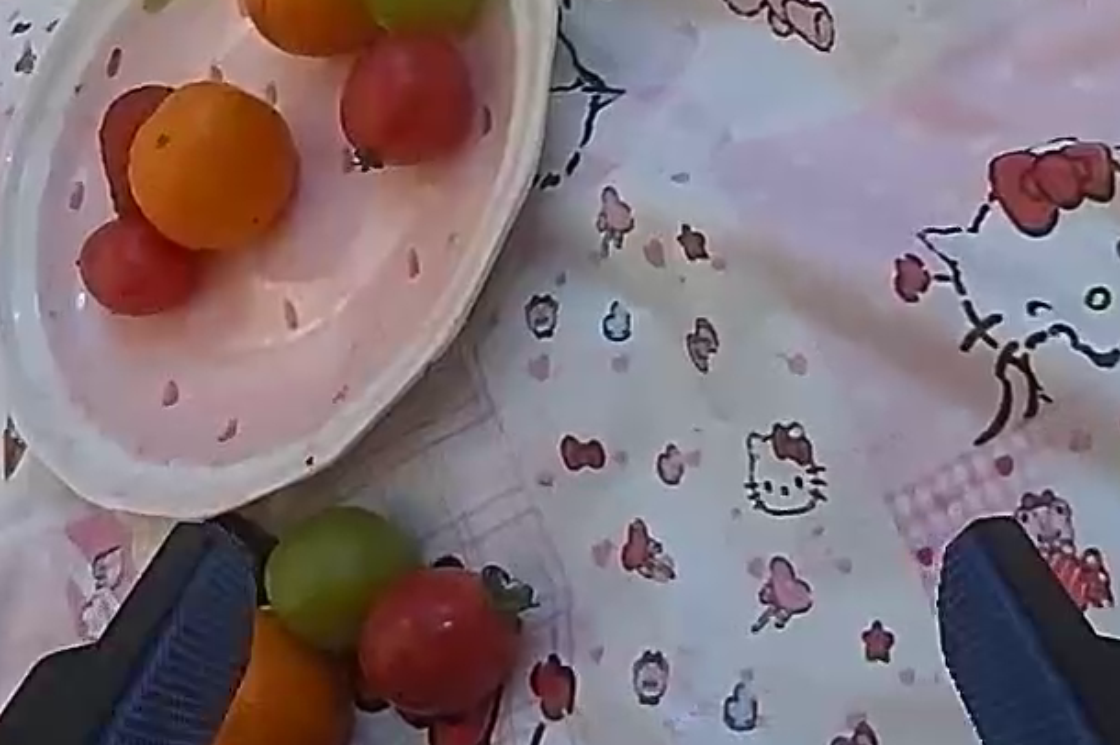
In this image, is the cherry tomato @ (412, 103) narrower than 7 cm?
Yes
